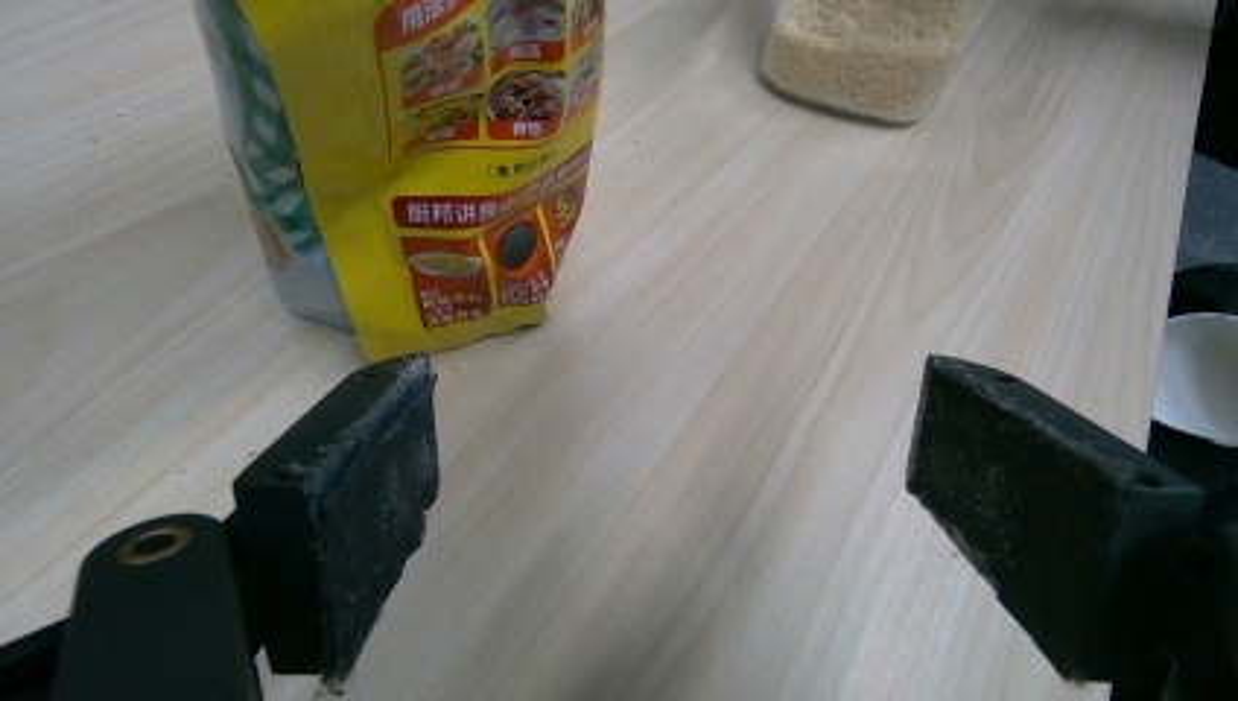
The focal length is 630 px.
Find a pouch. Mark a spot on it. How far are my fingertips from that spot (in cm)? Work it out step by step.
Where the fingertips would meet: pixel (677, 387), depth ≈ 11.2 cm
Pouch: pixel (439, 162), depth ≈ 11.7 cm
Ahead = object depth - fingertip depth = 11.7 - 11.2 = 0.5 cm
Right of the fingertips ≈ -4.3 cm
Down from the fingertips ≈ -4.1 cm
Distance = √(ahead² + right² + down²) = √(0.5² + (-4.3)² + (-4.1)²) = 6.0 cm
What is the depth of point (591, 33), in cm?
11.5
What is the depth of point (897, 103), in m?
0.24
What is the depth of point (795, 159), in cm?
22.7
